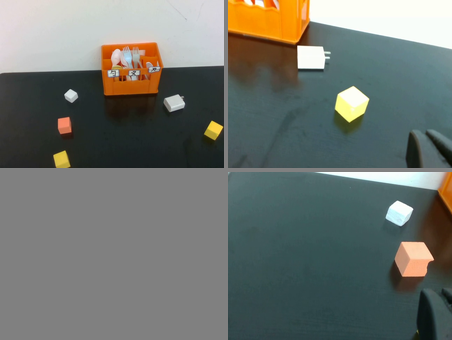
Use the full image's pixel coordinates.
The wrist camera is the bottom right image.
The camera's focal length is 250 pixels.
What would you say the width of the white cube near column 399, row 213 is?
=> A grasp on the white cube near column 399, row 213 requires a jaw opening of about 1.7 inches.
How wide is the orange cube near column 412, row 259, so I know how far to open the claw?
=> In reality, the orange cube near column 412, row 259 is 2.3 inches wide.
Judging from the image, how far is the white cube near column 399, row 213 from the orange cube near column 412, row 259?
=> As the crow flies, the white cube near column 399, row 213 to the orange cube near column 412, row 259 is 5.4 inches.
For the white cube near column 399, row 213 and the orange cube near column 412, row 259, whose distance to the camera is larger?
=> Of the white cube near column 399, row 213 and the orange cube near column 412, row 259, the one farther from the camera is the white cube.
